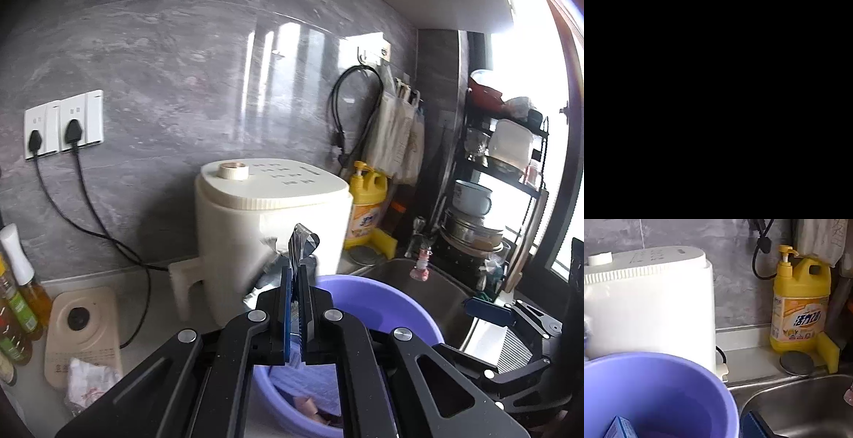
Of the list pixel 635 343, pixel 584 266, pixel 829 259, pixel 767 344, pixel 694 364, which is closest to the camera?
pixel 694 364

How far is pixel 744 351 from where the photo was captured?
1.873 feet

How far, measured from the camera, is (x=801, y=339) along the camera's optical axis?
21.06 inches

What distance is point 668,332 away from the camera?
28.1cm

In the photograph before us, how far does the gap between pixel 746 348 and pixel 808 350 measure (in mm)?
155

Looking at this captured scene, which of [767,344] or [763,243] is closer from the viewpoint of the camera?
[763,243]

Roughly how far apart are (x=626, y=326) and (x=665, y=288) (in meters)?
0.06

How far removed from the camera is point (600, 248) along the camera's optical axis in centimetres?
41.8

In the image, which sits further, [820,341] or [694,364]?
[820,341]

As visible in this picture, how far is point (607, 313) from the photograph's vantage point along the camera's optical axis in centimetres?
25.3

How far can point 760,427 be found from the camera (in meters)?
0.10

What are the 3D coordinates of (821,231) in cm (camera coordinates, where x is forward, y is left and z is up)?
(44.5, -22.9, 20.3)

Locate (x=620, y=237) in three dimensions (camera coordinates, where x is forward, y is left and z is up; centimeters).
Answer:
(42.2, 18.3, 18.6)

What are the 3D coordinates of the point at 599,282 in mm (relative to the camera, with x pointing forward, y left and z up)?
(238, 128, 54)

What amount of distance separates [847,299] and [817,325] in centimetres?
13.8

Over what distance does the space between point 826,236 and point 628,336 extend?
43.9 centimetres

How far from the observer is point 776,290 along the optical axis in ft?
1.65

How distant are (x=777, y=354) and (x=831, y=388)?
0.16 metres

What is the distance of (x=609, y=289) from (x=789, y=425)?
48.0 cm

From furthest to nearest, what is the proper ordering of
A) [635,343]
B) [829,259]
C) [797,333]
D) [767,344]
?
1. [767,344]
2. [797,333]
3. [829,259]
4. [635,343]

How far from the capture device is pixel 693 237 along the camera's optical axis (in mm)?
463

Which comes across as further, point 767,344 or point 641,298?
point 767,344

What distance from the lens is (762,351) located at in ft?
1.87
